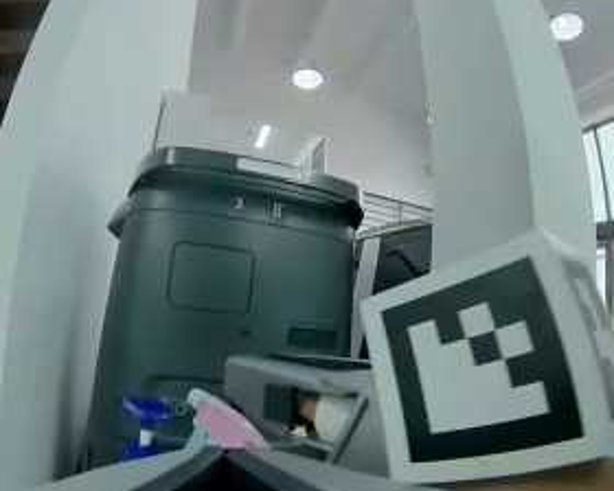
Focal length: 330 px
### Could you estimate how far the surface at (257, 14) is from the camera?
5.20 metres.

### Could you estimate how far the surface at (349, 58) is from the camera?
5.86 metres.

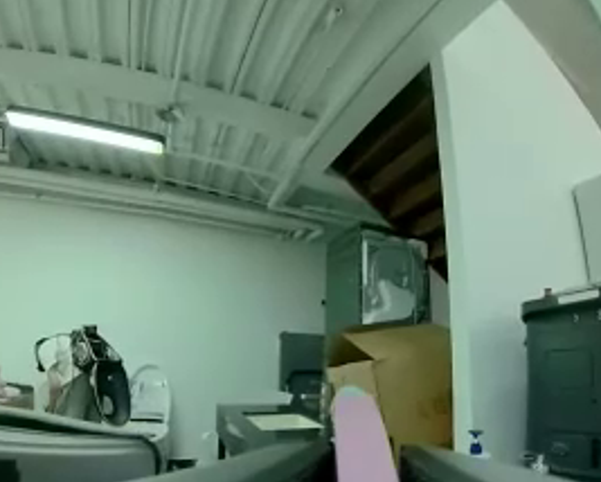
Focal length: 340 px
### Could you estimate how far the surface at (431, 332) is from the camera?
1.48 metres.

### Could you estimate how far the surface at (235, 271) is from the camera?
3.70 metres.

